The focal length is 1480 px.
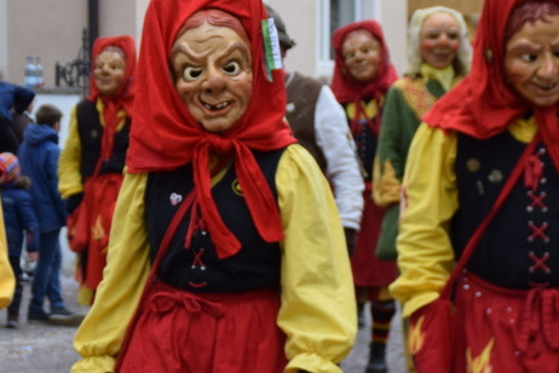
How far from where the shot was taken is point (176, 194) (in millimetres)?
4361

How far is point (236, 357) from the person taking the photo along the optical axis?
418 cm

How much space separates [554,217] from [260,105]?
1.19 m

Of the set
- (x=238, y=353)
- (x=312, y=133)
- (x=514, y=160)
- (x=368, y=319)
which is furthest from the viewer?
(x=368, y=319)

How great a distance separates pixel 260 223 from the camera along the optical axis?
423cm

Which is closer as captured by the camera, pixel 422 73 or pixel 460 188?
pixel 460 188

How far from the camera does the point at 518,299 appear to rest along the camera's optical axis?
501 centimetres

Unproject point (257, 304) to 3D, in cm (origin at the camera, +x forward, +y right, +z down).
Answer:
(427, -6, 34)

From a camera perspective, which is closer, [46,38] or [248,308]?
[248,308]

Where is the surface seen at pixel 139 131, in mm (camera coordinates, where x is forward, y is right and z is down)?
(4438, -421, -166)

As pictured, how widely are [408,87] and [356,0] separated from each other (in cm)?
1043

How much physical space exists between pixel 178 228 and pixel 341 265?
49 cm

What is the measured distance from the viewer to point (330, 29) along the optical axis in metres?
19.3

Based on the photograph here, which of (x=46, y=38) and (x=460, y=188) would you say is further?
(x=46, y=38)

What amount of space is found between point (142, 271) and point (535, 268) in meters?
1.36

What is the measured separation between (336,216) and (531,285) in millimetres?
950

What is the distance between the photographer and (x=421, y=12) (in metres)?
9.78

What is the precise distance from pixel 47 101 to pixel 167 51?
33.7 feet

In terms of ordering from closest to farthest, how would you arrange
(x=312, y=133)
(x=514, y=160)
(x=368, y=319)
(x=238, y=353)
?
(x=238, y=353), (x=514, y=160), (x=312, y=133), (x=368, y=319)

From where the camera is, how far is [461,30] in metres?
9.50

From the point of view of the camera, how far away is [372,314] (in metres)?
9.78

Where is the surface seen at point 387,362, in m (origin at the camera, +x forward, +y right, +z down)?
(10.47, 0.76, 1.24)

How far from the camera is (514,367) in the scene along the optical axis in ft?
16.3
